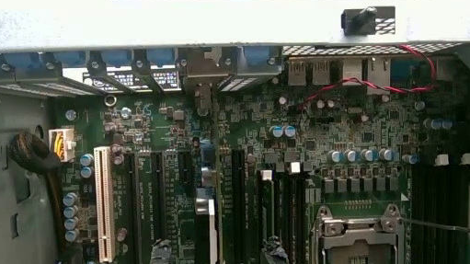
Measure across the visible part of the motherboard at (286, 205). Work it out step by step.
Physical span ≈ 27.4 cm
Edge pixels: (66, 227), (415, 193)
Span in the image = √((415 - 66)² + (227 - 193)²) = 351 px
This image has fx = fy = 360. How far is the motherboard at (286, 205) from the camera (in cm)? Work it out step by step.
Depth = focal length · physical span / span in the image = 360 · 27.4 / 351 = 28.1 cm
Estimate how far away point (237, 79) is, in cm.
18.4
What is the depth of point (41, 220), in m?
0.258
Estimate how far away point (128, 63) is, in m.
0.161
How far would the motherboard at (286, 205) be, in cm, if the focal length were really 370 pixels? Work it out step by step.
Depth = focal length · physical span / span in the image = 370 · 27.4 / 351 = 28.9 cm
